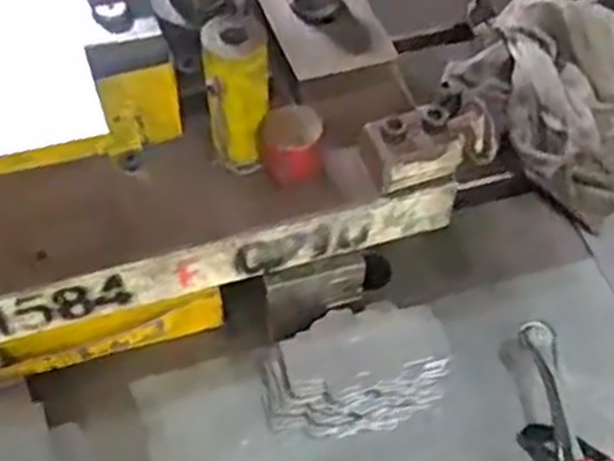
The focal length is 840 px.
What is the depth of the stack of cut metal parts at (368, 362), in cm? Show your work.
Endpoints: (262, 391), (451, 351)
True span ≈ 14.6 cm
Span in the image = √((451 − 262)² + (391 − 351)²) = 193 px
Distance from the camera = focal length × true span / span in the image = 840 × 14.6 / 193 = 63.5 cm
